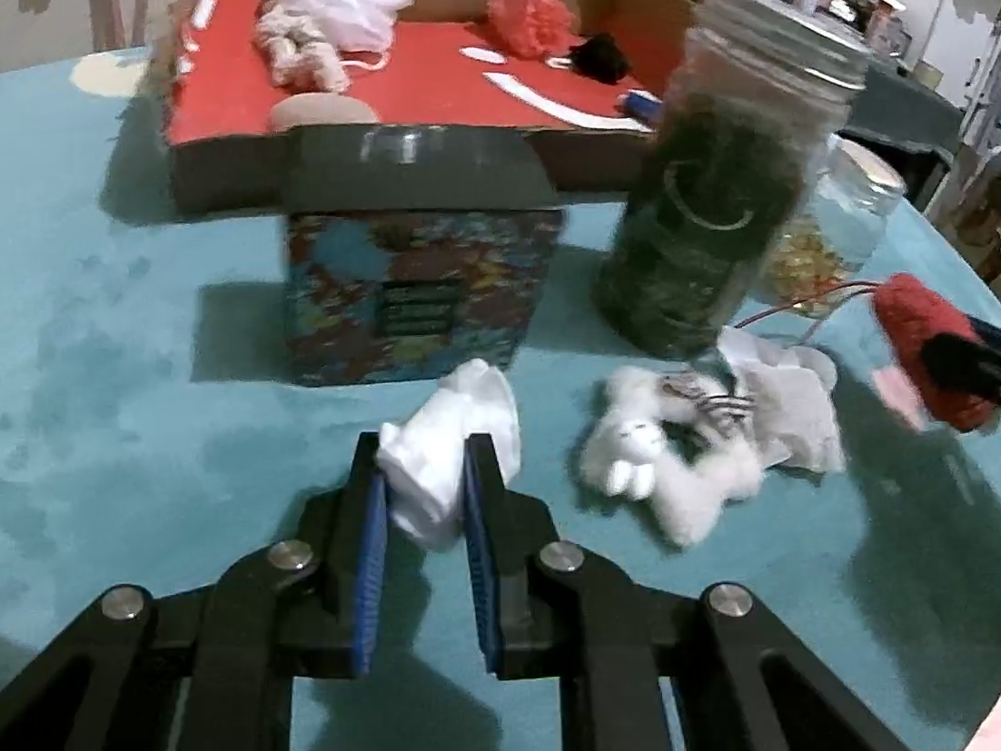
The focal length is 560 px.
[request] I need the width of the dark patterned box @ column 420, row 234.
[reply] 6.4 centimetres
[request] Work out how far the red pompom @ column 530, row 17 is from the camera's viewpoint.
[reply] 36.6 centimetres
